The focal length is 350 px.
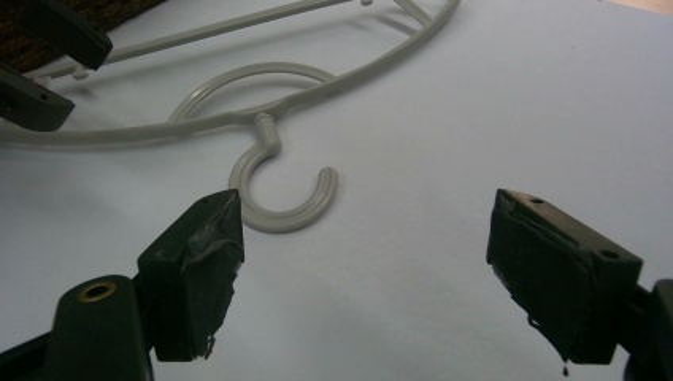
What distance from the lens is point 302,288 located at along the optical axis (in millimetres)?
174

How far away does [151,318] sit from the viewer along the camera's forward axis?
0.066 meters

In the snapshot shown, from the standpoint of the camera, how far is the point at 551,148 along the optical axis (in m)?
0.218

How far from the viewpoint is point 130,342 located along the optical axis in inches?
2.02

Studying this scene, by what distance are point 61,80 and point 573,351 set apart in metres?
0.353

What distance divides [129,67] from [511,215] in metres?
0.303

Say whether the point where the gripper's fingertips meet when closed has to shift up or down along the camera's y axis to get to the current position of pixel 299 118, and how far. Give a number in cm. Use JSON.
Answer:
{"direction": "up", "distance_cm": 5.6}

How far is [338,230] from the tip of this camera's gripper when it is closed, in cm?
8.1

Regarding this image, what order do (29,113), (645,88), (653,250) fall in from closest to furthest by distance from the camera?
(29,113), (653,250), (645,88)

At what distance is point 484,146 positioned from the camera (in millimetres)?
220

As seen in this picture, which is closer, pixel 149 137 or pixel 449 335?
pixel 449 335

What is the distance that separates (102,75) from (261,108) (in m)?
0.144

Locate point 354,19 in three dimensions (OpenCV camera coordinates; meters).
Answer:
(0.017, -0.150, 0.304)

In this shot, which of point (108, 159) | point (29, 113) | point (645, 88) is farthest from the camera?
point (645, 88)

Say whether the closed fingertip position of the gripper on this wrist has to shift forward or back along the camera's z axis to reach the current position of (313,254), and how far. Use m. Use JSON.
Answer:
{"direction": "forward", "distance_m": 0.071}

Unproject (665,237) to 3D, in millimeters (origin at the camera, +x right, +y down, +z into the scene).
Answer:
(176, 25, 183)

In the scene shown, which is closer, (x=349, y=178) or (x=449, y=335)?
(x=449, y=335)

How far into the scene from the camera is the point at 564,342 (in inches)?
2.84

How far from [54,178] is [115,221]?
0.194ft

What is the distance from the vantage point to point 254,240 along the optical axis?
0.190 m

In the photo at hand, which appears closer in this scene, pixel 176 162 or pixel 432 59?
pixel 176 162

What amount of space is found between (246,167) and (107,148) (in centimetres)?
10.0

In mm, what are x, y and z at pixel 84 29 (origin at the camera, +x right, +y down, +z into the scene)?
(-137, -88, 187)

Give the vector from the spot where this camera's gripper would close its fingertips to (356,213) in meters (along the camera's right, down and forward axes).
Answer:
(0.003, 0.007, 0.084)

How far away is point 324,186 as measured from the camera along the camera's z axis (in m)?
0.205

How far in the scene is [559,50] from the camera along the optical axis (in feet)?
0.888

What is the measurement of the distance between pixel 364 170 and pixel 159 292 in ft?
0.524
